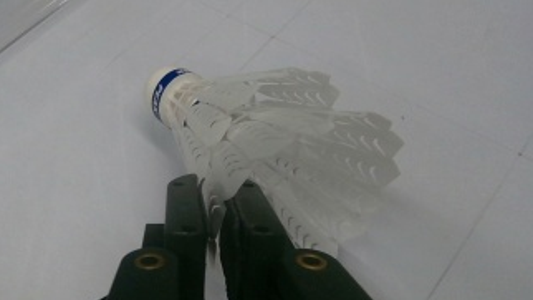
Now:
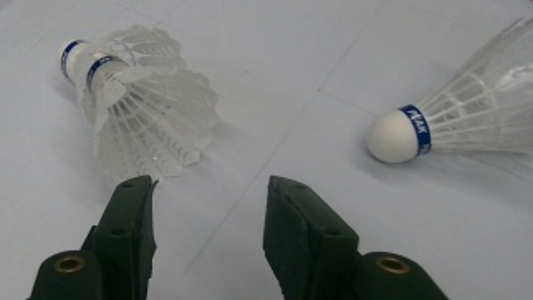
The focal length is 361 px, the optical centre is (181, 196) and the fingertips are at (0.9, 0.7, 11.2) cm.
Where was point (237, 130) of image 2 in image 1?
[400, 206]
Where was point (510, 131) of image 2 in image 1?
out of view
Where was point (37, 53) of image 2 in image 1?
[114, 75]
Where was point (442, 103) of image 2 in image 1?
out of view
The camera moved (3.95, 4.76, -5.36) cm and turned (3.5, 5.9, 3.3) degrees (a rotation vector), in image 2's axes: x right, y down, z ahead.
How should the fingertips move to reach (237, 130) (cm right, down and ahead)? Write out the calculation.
In image 1: (400, 206)
Lens distortion: small
Corrected for the turn = (400, 206) rotated by (-3.5, -5.9, -3.3) degrees = (353, 216)
Shift in x = 353 - 237 = 116 px
Pixels from centre = 353 - 181 = 172 px
Depth = (focal length · move right - pixels from centre · move ahead) / shift = (361 · 3.95 - 172 · (-5.36)) / 116 = (1425.95 - (-921.92)) / 116 = 2347.87 / 116 = 20.2 cm
Right of the camera = (x - centre x) · depth / focal length = (237 - 181) · 20.2 / 361 = 3.1 cm
Down from the camera = (y - centre y) · depth / focal length = (130 - 196) · 20.2 / 361 = -3.7 cm
From the fingertips = (right, down, depth) - fingertips = (3.1, -3.7, 20.2) - (0.9, 0.7, 11.2) = (2.2, -4.4, 9.0) cm
If I closed now, would that point be between the fingertips? no
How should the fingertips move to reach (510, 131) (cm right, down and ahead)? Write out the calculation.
In image 1: out of view, so can't triangulate
Estimated depth ≈ 15.6 cm
Right of the camera ≈ 14.4 cm
Down from the camera ≈ -2.8 cm
From the fingertips = (right, down, depth) - fingertips = (14.4, -2.8, 15.6) - (0.9, 0.7, 11.2) = (13.5, -3.5, 4.4) cm
If I closed now, would that point be between the fingertips? no
